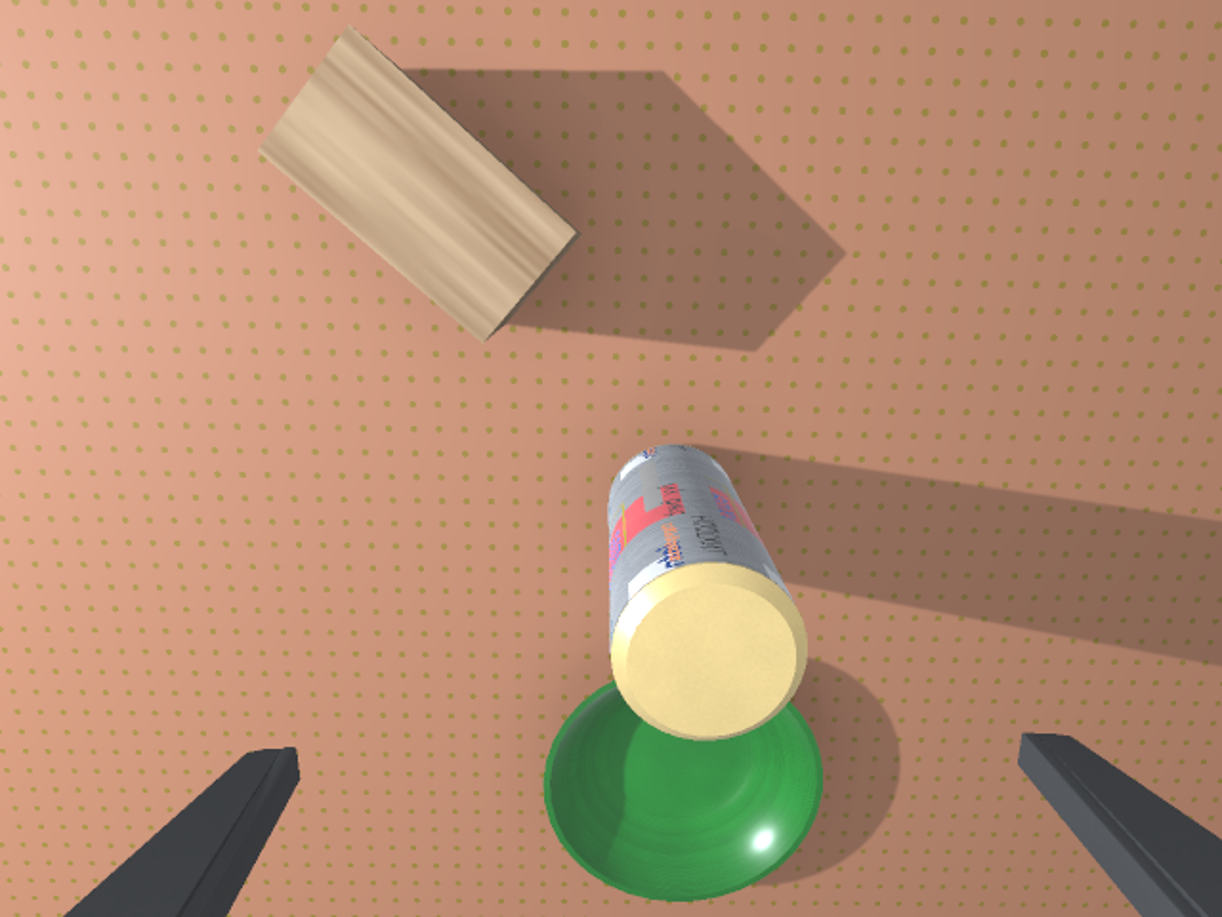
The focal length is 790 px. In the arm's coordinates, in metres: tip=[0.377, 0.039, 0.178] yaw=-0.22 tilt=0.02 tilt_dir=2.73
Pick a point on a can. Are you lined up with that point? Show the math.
Can: at (695, 600)
Where the gripper would land: (625, 426)
Gap right in the picture ≈ 0.015 m
Gap up in the picture ≈ -0.015 m
Picture right, in the arm's axes = (cos(yaw), sin(yaw)) = (cos(-0.22), sin(-0.22)) = (0.976, -0.218)
Picture up, in the arm's axes = (-sin(yaw), cos(yaw)) = (0.218, 0.976)
Move = gap right * picture right + gap up * picture up = 0.015 * (0.976, -0.218) + (-0.015) * (0.218, 0.976) = (0.011, -0.018) m
Goal = tip + move = (0.377, 0.039) + (0.011, -0.018) = (0.388, 0.021) m
Length of the move = sqrt(0.011^2 + (-0.018)^2) = 0.021 m
Lined up (within 0.02 m)? 0.021 >= 0.02, so no
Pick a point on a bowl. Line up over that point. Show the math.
Bowl: at (678, 799)
Where the gripper would land: (625, 426)
Gap right in the picture ≈ 0.025 m
Gap up in the picture ≈ -0.180 m
Picture right, in the arm's axes = (cos(yaw), sin(yaw)) = (cos(-0.22), sin(-0.22)) = (0.976, -0.218)
Picture up, in the arm's axes = (-sin(yaw), cos(yaw)) = (0.218, 0.976)
Move = gap right * picture right + gap up * picture up = 0.025 * (0.976, -0.218) + (-0.180) * (0.218, 0.976) = (-0.015, -0.181) m
Goal = tip + move = (0.377, 0.039) + (-0.015, -0.181) = (0.362, -0.142) m
Length of the move = sqrt((-0.015)^2 + (-0.181)^2) = 0.182 m
Lined up before moving (within 0.02 m)? 0.182 >= 0.02, so no
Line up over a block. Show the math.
Block: at (417, 186)
Where the gripper would land: (625, 426)
Gap right in the picture ≈ -0.066 m
Gap up in the picture ≈ 0.091 m
Picture right, in the arm's axes = (cos(yaw), sin(yaw)) = (cos(-0.22), sin(-0.22)) = (0.976, -0.218)
Picture up, in the arm's axes = (-sin(yaw), cos(yaw)) = (0.218, 0.976)
Move = gap right * picture right + gap up * picture up = -0.066 * (0.976, -0.218) + 0.091 * (0.218, 0.976) = (-0.045, 0.103) m
Goal = tip + move = (0.377, 0.039) + (-0.045, 0.103) = (0.332, 0.142) m
Length of the move = sqrt((-0.045)^2 + 0.103^2) = 0.112 m
Lined up before moving (within 0.02 m)? 0.112 >= 0.02, so no
